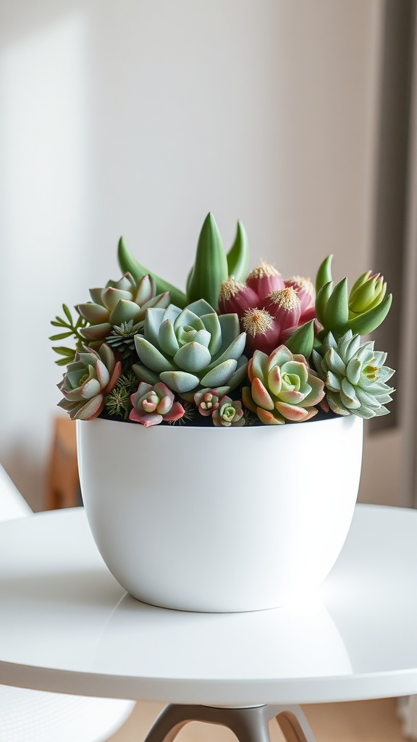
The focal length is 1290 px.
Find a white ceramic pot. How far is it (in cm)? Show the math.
Position in the image: (219, 509)
Edge pixels: (86, 511), (353, 506)
Span in the image = sqrt((353 - 86)^2 + (511 - 506)^2) = 267 px
Actual span ≈ 20.6 cm
Distance from the camera = focal length * actual span / span in the image = 1290 * 20.6 / 267 = 99.5 cm
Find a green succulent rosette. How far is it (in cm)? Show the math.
Position in the image: (190, 349)
Edge pixels: (136, 343), (245, 357)
Span in the image = sqrt((245 - 136)^2 + (357 - 343)^2) = 110 px
Actual span ≈ 8.4 cm
Distance from the camera = focal length * actual span / span in the image = 1290 * 8.4 / 110 = 98.5 cm
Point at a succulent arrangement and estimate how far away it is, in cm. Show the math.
Position in the image: (226, 344)
Edge pixels: (53, 347), (371, 341)
Span in the image = sqrt((371 - 53)^2 + (347 - 341)^2) = 318 px
Actual span ≈ 24.7 cm
Distance from the camera = focal length * actual span / span in the image = 1290 * 24.7 / 318 = 100.2 cm
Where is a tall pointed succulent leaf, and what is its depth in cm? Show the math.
Position in the image: (208, 265)
Edge pixels: (206, 301), (212, 215)
Span in the image = sqrt((212 - 206)^2 + (301 - 215)^2) = 86 px
Actual span ≈ 7.3 cm
Distance from the camera = focal length * actual span / span in the image = 1290 * 7.3 / 86 = 109.5 cm
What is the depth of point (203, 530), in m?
0.98
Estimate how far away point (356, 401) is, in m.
0.99
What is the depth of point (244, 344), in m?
0.99
